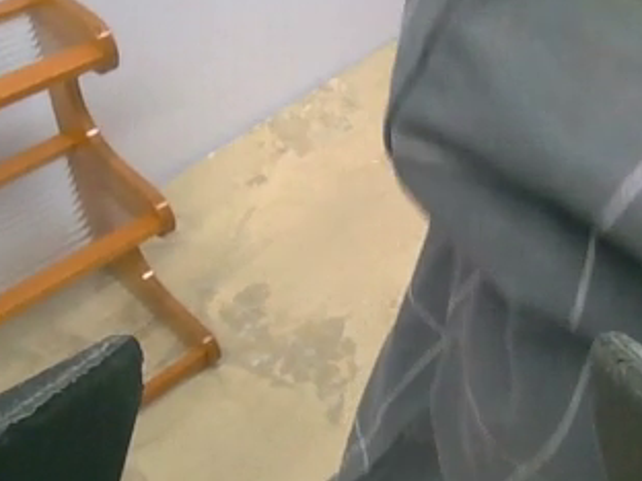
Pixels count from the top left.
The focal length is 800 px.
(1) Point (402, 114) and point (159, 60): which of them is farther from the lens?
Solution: point (159, 60)
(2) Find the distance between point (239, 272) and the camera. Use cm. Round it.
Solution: 81 centimeters
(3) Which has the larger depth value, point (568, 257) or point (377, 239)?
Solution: point (377, 239)
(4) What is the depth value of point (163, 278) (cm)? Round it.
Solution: 81 centimeters
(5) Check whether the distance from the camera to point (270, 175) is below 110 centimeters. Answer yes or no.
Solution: yes
